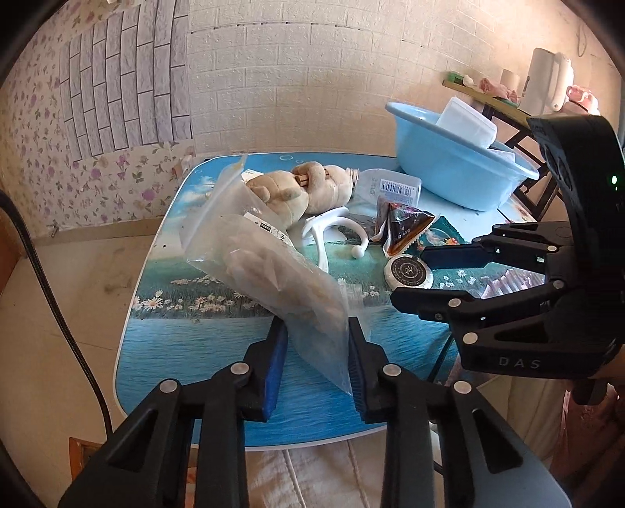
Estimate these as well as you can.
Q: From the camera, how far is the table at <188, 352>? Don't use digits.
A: One hundred twenty-three millimetres
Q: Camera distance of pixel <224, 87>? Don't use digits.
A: Five hundred eighty-two millimetres
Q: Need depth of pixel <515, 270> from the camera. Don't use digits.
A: One hundred ninety-eight millimetres
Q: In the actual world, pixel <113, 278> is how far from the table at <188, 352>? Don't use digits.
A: One thousand nineteen millimetres
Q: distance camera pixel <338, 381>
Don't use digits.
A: One hundred seventeen millimetres
